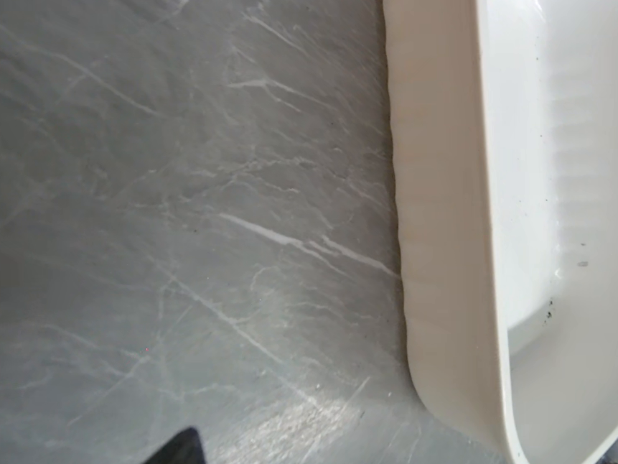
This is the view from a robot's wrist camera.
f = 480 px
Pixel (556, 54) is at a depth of 26.8 centimetres.
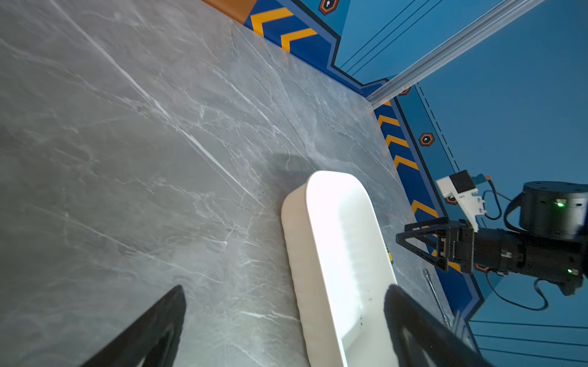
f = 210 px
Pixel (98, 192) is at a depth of 16.7 centimetres.
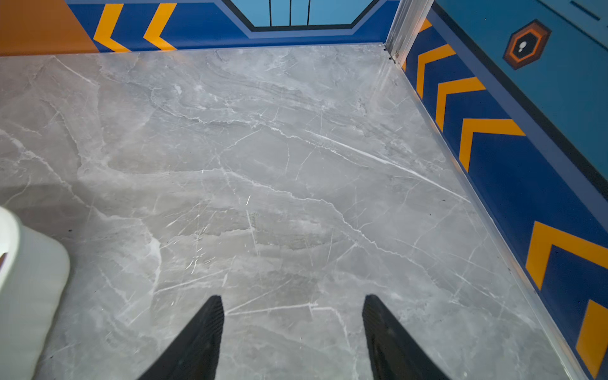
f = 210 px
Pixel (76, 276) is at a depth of 20.0 centimetres.
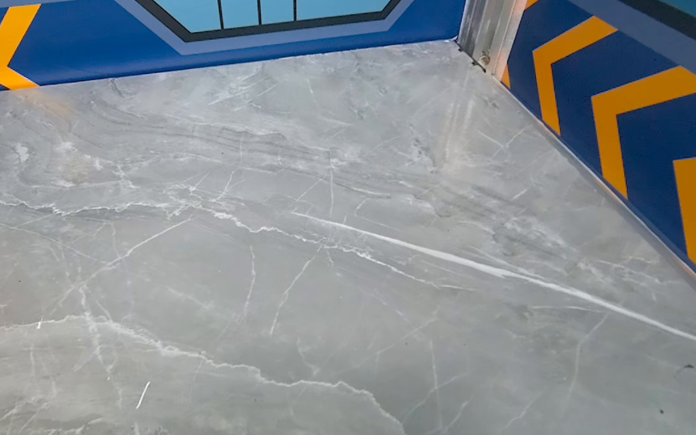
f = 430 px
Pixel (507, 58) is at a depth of 47.7 centimetres.
